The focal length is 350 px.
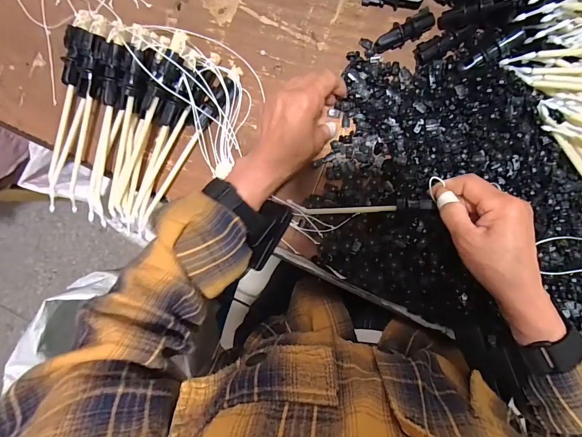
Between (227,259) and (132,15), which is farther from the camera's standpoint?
(132,15)

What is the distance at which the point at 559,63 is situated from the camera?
305 mm

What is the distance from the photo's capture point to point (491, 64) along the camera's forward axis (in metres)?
0.33

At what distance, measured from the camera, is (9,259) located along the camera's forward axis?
1.23 meters

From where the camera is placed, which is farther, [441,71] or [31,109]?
[31,109]

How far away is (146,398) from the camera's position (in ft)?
0.79

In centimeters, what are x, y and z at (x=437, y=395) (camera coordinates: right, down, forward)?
(10.8, 13.0, 25.2)

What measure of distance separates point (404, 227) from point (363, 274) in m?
0.07

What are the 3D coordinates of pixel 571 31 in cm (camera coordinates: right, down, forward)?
(26.0, -17.4, 29.3)

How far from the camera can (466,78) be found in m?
0.35

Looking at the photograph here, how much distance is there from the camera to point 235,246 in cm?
30.7

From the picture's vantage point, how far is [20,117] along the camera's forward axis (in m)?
0.46

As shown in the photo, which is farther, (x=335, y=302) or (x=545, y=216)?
(x=335, y=302)

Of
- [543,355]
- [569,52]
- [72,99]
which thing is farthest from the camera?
[72,99]

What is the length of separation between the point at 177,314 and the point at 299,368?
0.12m

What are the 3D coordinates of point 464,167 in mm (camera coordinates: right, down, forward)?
(183, -54, 347)

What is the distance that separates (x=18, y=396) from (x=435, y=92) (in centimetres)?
43.5

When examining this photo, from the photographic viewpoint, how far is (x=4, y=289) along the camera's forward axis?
1.23 metres

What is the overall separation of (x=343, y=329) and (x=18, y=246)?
126.1cm

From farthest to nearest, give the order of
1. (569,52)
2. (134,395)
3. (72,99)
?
(72,99) → (569,52) → (134,395)

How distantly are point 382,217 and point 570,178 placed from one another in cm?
19.7

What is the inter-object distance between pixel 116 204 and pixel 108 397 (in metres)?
0.24

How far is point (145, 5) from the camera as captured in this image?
42.1 centimetres
